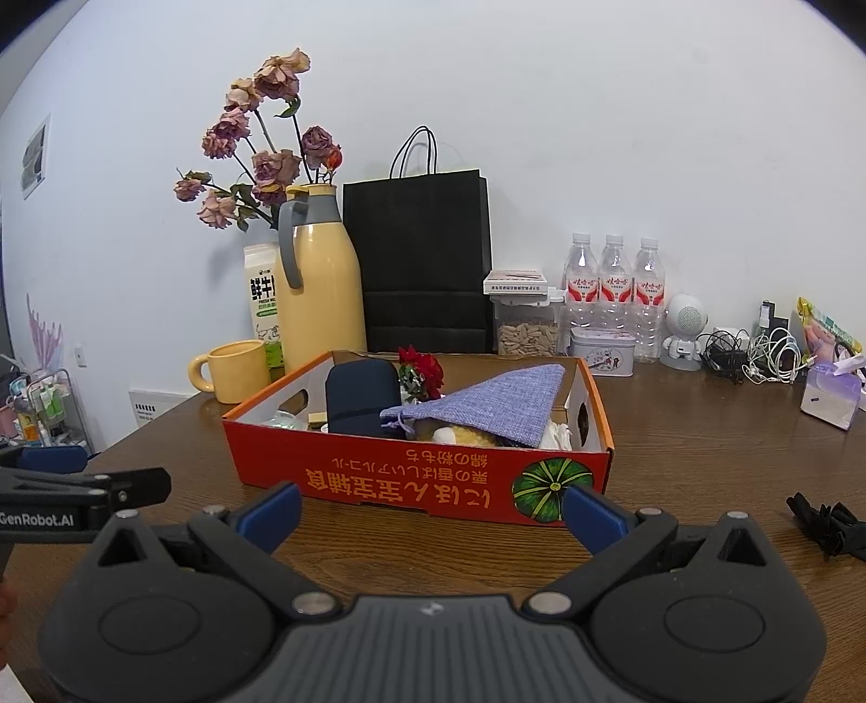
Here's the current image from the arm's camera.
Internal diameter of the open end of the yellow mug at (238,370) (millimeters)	83 millimeters
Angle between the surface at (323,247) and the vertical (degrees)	19°
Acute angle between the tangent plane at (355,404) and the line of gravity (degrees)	59°
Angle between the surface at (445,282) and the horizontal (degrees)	86°
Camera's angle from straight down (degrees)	75°
